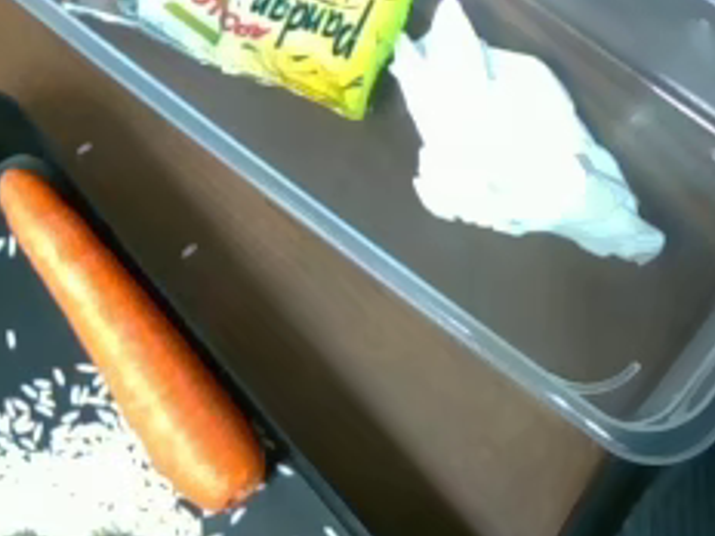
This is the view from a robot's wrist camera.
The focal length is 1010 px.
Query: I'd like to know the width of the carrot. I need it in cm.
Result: 3
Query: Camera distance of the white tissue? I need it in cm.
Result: 31
